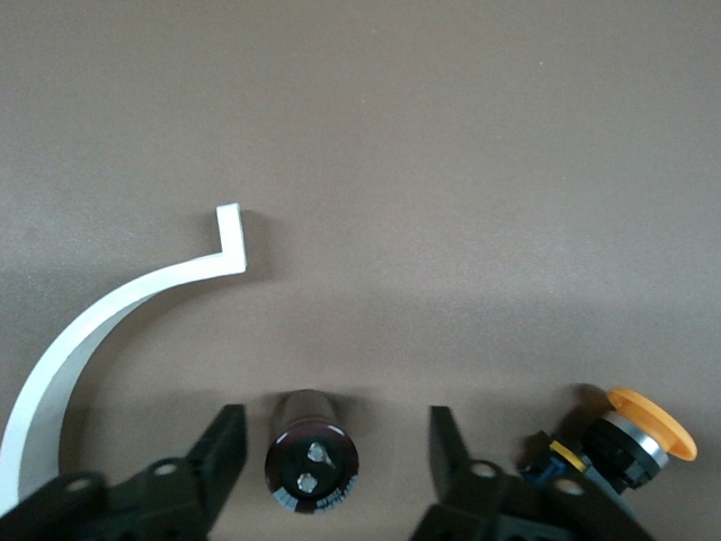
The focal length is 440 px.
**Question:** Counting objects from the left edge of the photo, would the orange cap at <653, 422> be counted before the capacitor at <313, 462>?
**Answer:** no

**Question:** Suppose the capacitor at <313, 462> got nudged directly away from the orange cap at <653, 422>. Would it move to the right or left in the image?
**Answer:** left

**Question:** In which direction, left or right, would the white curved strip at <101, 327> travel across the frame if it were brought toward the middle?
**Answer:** right

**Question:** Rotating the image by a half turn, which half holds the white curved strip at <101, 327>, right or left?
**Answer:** right

